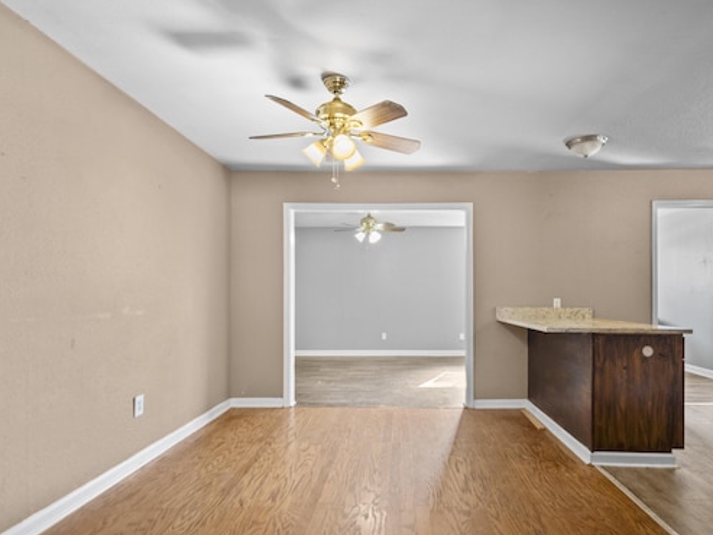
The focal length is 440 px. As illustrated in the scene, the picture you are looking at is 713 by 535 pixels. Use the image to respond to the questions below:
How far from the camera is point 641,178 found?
417cm

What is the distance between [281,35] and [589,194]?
342 centimetres

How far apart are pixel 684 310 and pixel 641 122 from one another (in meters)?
4.28

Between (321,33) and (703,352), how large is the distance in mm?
6345

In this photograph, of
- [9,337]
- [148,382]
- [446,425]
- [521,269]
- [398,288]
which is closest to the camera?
[9,337]

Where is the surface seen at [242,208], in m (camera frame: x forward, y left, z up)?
(4.53, 1.13, 0.58)

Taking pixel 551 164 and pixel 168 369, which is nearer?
pixel 168 369

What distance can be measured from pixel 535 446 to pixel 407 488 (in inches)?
47.5

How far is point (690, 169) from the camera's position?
4.11 m

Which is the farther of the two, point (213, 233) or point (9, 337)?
point (213, 233)

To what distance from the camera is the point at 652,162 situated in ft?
12.9

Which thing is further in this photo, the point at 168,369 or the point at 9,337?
the point at 168,369

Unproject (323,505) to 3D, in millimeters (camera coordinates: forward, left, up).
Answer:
(2270, 168, -1246)

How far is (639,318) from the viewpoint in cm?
410

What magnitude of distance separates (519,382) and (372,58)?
10.8 ft

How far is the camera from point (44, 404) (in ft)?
7.13

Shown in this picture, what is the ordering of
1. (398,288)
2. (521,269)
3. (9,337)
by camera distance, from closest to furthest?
(9,337) → (521,269) → (398,288)

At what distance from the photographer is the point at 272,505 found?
90.2 inches

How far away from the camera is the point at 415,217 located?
6.99 meters

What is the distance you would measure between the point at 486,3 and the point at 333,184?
2.74 metres

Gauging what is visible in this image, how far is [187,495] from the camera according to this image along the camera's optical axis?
2.46 m

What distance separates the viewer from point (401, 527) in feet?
6.64

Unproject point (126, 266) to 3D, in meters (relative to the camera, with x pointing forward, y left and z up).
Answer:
(2.85, 1.42, 0.00)
